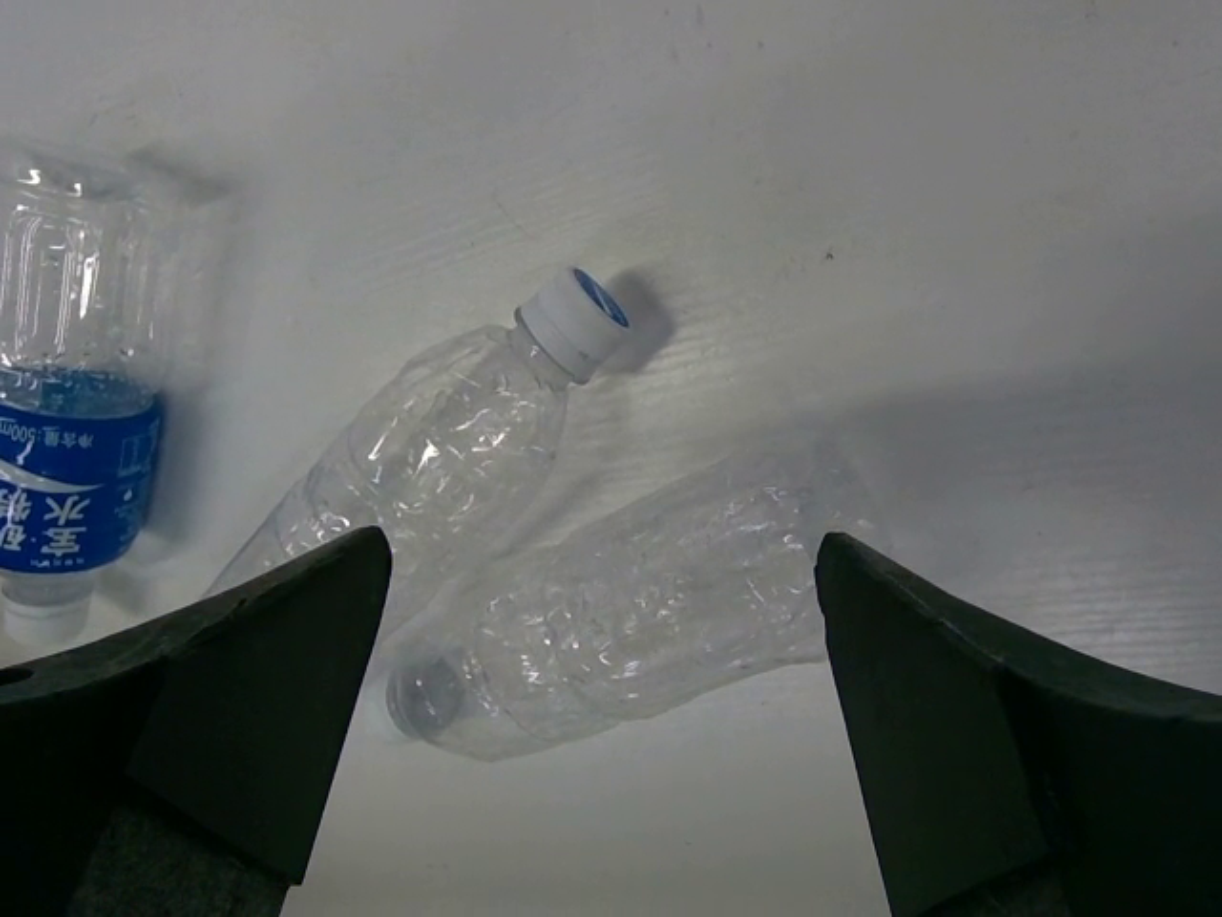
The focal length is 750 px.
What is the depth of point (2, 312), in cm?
26.6
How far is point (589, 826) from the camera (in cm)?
30.0
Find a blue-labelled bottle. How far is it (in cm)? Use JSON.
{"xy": [83, 354], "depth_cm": 28.4}
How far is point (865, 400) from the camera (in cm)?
24.4
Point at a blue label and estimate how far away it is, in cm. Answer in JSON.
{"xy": [73, 472], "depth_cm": 28.2}
